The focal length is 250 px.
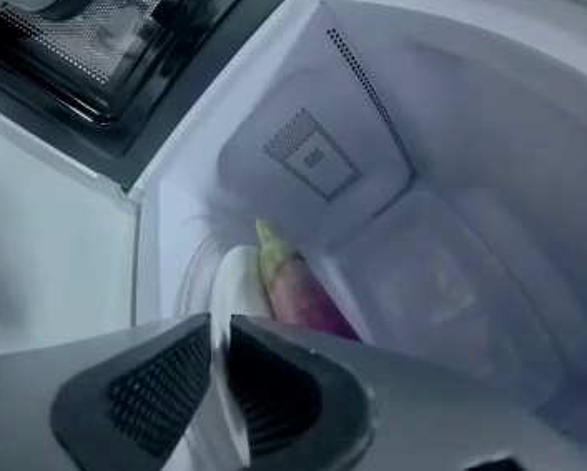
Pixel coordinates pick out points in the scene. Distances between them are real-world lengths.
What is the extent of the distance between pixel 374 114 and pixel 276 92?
10.4 centimetres

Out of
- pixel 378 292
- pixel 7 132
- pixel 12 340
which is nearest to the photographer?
pixel 12 340

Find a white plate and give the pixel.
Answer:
[233,283]

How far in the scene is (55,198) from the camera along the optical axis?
0.137 m

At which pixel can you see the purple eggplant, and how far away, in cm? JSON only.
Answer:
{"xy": [300, 290], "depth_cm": 15.4}

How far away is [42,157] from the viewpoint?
5.25 inches

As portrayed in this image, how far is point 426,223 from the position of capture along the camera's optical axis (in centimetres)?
31.3

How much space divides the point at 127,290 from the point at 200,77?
165 mm

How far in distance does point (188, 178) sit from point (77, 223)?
0.098 metres

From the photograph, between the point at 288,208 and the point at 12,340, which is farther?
the point at 288,208

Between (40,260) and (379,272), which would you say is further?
(379,272)

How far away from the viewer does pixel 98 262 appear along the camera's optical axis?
5.86 inches

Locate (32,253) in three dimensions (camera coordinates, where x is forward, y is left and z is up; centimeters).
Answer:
(10.7, 16.2, -1.9)

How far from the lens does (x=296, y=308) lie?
152mm

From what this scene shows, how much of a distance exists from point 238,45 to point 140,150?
0.111 m

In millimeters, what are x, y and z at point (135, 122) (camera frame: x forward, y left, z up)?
(150, 116, 84)

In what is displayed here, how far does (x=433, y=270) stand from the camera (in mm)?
300

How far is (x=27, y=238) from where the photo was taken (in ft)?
0.350

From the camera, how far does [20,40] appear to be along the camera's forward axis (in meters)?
0.075
